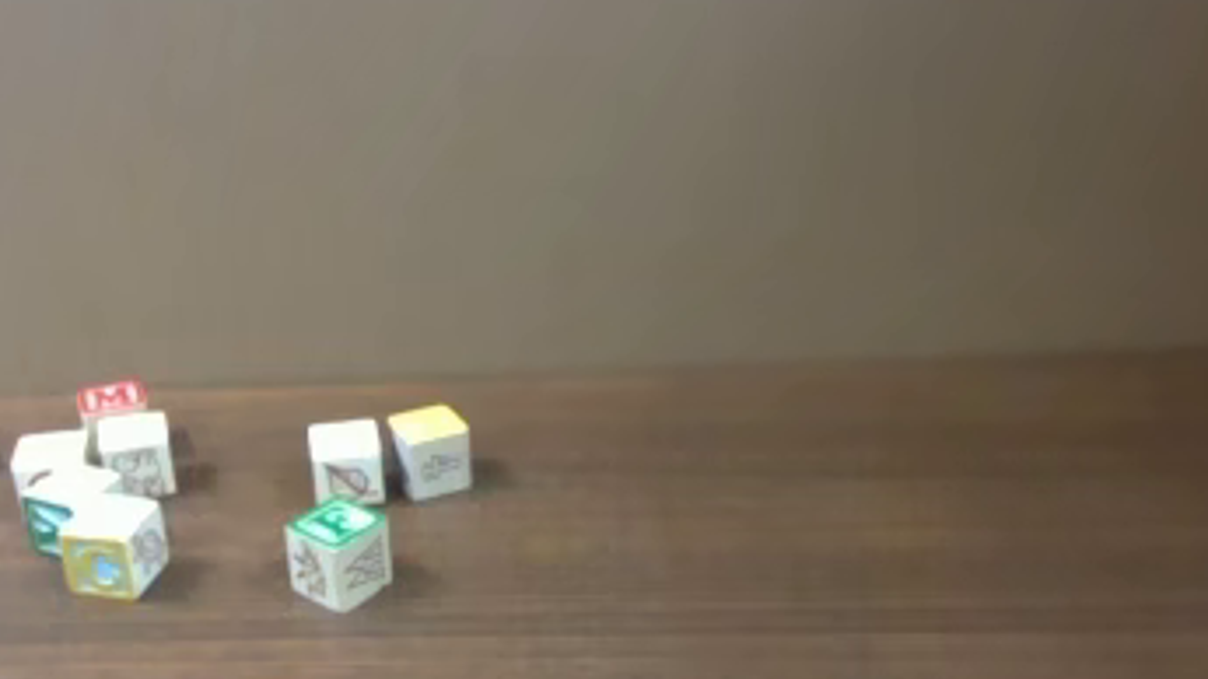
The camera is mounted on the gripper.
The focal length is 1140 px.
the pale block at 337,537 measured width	40mm
